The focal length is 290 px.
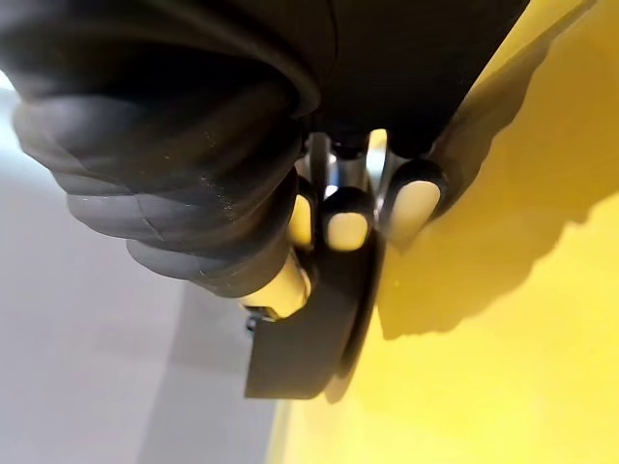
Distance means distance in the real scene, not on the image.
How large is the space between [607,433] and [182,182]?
0.363 feet

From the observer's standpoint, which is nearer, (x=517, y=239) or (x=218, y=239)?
(x=218, y=239)

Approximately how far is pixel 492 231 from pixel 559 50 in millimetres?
65

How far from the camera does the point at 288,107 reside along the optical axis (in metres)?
0.066

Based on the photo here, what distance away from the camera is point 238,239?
7.2cm

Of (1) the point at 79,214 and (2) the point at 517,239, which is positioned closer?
(1) the point at 79,214

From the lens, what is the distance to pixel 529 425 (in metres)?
0.084

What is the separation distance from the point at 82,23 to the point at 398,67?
59 mm

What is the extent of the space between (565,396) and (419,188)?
71mm

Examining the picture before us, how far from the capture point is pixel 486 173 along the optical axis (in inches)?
4.70

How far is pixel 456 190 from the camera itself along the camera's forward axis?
133mm

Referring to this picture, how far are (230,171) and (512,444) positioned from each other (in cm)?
11.3

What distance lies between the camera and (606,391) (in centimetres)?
6.8

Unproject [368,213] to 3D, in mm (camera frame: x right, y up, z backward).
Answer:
(27, 12, -117)

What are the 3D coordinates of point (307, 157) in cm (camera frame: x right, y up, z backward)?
(0.2, 3.4, -11.4)

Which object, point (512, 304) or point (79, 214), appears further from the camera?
point (512, 304)

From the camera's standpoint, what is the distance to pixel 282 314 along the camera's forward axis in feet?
0.423

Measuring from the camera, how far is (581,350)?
0.075 m

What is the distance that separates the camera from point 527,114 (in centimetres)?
10.6

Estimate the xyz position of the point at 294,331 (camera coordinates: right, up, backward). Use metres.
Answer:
(-0.004, -0.051, -0.170)

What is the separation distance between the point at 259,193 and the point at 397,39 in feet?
0.138
